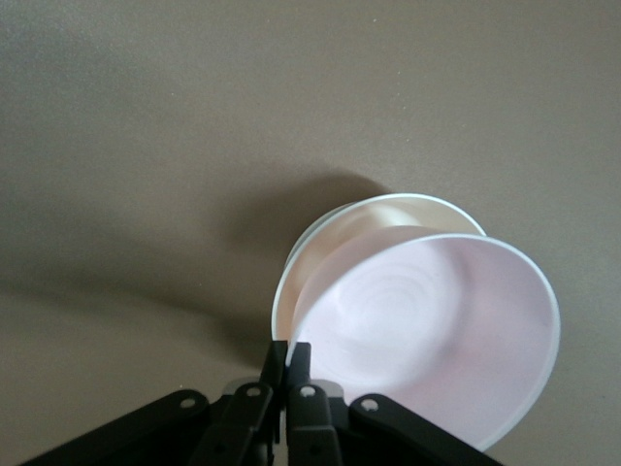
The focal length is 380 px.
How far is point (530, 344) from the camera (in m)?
0.188
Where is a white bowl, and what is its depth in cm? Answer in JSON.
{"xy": [442, 324], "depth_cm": 20.4}
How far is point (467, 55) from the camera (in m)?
0.198
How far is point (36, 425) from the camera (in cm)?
19.5
